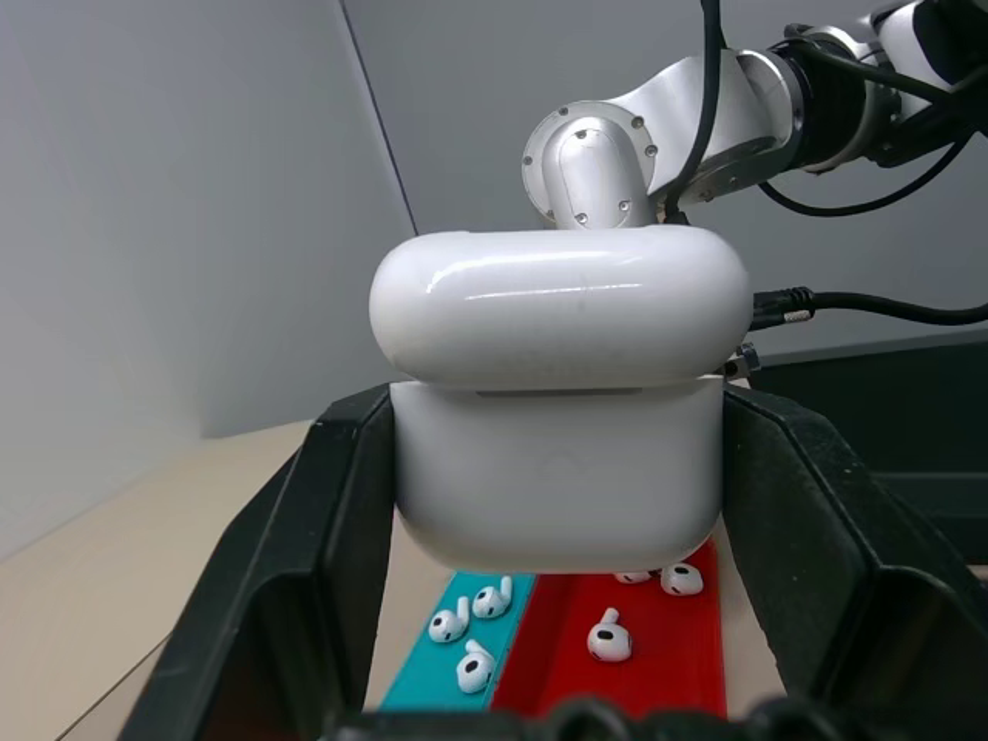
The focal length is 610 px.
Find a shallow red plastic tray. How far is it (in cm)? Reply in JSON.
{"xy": [673, 670], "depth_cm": 22.7}
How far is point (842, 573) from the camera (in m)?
0.061
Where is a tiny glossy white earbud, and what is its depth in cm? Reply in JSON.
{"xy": [609, 641], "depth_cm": 23.8}
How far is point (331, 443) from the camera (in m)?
0.078
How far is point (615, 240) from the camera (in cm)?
7.7
